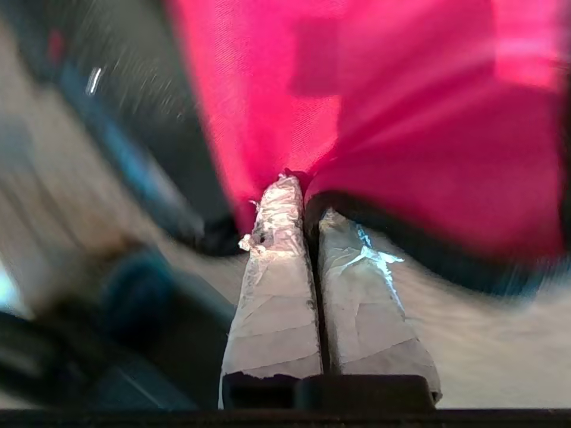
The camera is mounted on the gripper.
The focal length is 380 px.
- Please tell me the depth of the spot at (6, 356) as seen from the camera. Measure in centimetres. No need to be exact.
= 36
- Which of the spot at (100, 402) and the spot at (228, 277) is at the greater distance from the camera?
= spot at (228, 277)
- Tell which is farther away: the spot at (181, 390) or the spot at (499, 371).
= spot at (499, 371)
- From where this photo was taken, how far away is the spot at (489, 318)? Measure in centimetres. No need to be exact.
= 39
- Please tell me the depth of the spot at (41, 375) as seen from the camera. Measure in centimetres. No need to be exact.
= 34
